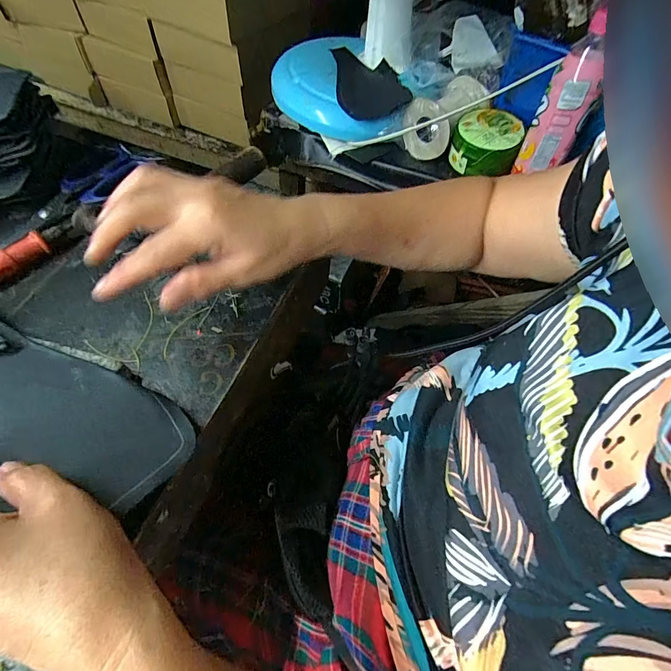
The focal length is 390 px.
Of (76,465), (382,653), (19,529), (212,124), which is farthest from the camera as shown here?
(212,124)

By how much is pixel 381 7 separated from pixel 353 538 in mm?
710

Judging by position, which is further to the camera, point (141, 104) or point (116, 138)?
point (116, 138)

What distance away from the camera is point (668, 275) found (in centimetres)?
18.1

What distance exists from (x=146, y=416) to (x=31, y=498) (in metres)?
0.078

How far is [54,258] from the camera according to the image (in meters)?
0.344

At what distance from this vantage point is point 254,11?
700 millimetres

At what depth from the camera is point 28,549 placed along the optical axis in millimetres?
161

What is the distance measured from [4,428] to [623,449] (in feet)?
1.102

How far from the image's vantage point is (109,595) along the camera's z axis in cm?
16.2

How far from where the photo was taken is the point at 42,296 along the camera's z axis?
1.070 ft

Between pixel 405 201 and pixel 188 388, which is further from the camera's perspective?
pixel 405 201

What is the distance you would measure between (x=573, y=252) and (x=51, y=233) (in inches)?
16.58

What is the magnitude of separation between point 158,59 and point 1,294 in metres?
0.776

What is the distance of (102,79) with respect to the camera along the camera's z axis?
947mm

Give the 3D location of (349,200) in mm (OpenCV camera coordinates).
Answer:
(11, -106, 304)

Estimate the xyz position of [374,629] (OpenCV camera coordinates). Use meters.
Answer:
(0.026, 0.201, 0.264)

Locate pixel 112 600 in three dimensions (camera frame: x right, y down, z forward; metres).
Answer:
(-0.093, 0.111, 0.162)

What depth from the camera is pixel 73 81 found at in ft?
3.269

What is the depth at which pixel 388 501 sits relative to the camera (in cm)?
28.1

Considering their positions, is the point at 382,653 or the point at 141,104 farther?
the point at 141,104

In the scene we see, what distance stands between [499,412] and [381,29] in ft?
2.129

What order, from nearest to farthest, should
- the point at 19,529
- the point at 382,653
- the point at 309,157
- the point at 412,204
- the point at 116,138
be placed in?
1. the point at 19,529
2. the point at 382,653
3. the point at 412,204
4. the point at 309,157
5. the point at 116,138
